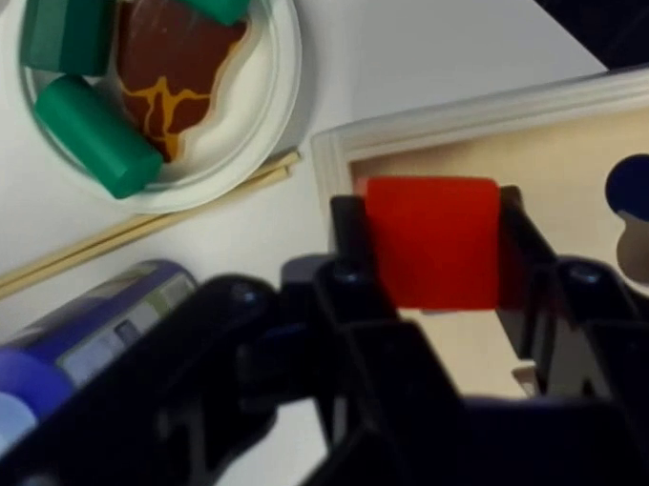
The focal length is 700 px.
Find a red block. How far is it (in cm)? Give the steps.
Location: (435, 213)
Endpoints: (432, 177), (432, 309)
Size in pixels = 309 − 177 = 132 px
Physical size ≈ 3.0 cm
Distance from the camera = focal length × physical size ÷ size in pixels = 700 × 3.0 ÷ 132 = 15.9 cm
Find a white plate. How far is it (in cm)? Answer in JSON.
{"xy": [232, 140], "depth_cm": 34.4}
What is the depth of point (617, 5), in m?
1.05
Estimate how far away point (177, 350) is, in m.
0.10
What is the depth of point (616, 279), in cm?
12.7
